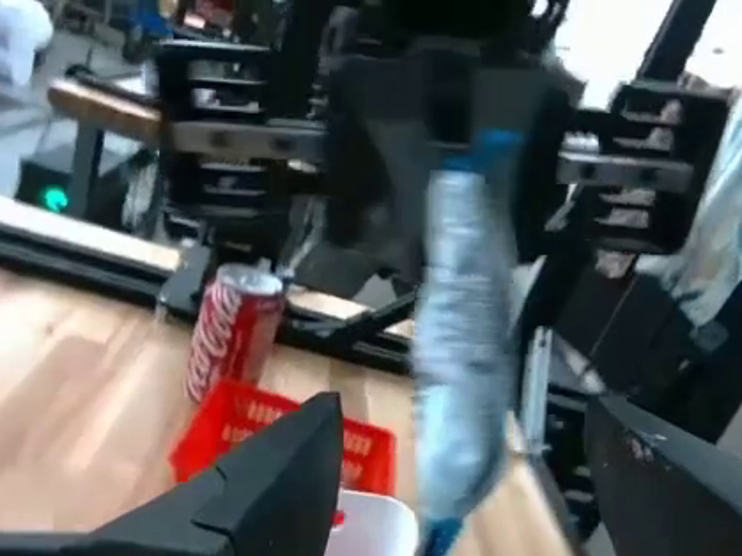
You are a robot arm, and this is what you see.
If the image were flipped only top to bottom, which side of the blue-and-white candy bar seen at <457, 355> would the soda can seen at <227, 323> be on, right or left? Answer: left
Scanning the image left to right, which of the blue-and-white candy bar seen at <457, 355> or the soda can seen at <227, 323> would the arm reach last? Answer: the blue-and-white candy bar
